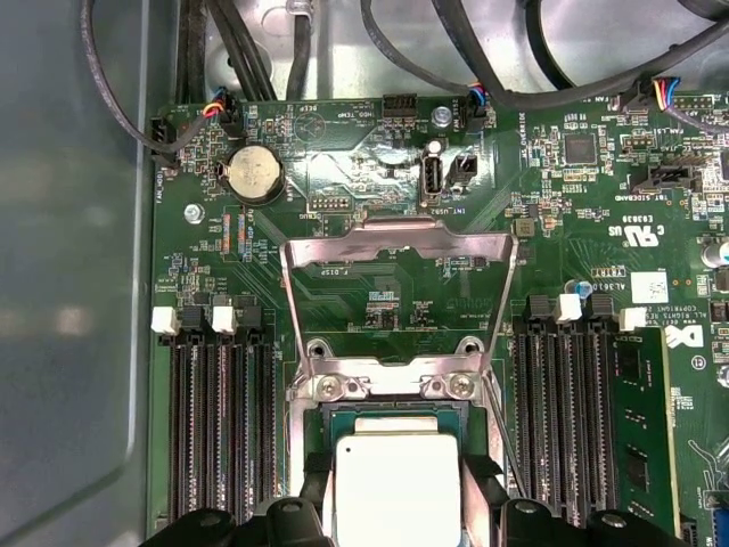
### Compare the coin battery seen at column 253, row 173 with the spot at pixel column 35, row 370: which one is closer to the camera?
the spot at pixel column 35, row 370

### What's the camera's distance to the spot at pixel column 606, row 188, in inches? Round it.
7 in

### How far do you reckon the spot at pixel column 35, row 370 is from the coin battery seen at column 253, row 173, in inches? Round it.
4 in

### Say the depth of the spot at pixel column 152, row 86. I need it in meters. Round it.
0.17 m

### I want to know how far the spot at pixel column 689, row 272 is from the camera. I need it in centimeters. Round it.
16 cm

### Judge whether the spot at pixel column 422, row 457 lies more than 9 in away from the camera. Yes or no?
no

